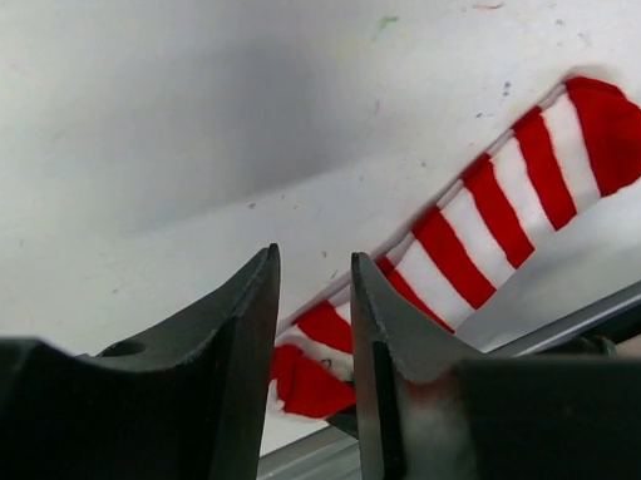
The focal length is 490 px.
| remaining fingertip advance to the fabric at (x=580, y=146) | 9.2 cm. |
| lateral move to align with the fabric at (x=580, y=146) | Right: 12.4 cm. |
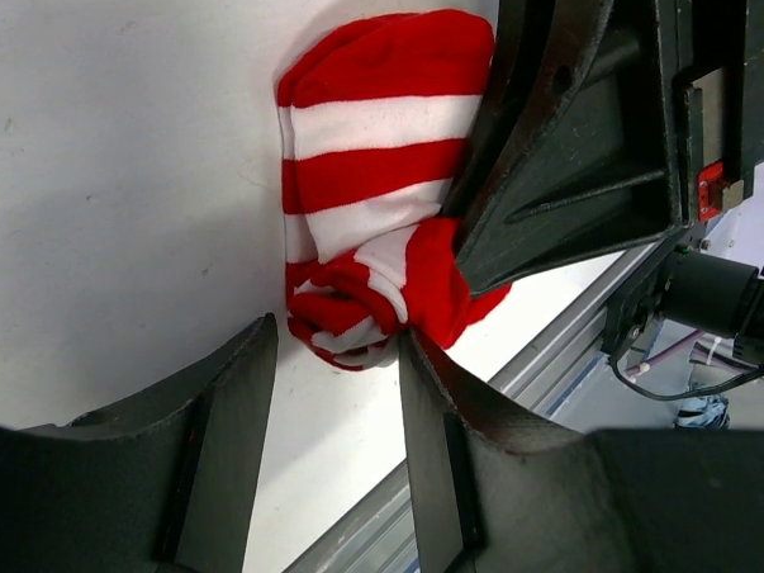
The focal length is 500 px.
| remaining fingertip advance to the fabric at (x=379, y=103) | 4.9 cm. |
| lateral move to align with the fabric at (x=379, y=103) | Right: 1.2 cm. |
